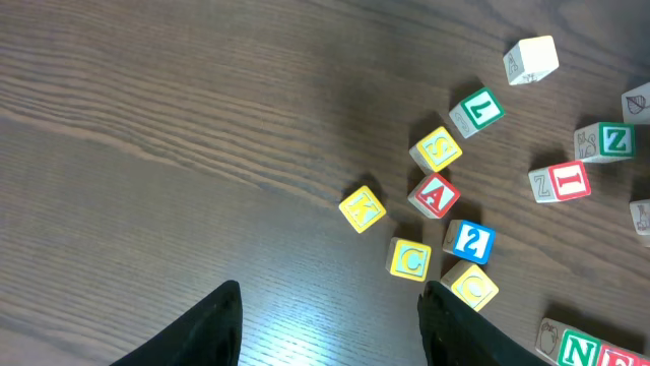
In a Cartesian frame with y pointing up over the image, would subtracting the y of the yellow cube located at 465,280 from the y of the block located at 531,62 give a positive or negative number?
Positive.

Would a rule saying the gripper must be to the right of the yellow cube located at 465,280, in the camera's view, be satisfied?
No.

